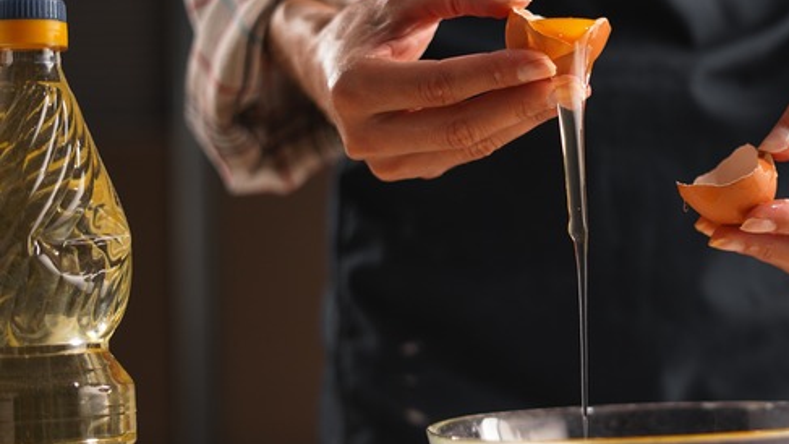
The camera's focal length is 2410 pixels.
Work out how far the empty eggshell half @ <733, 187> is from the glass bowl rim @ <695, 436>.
about 146 millimetres
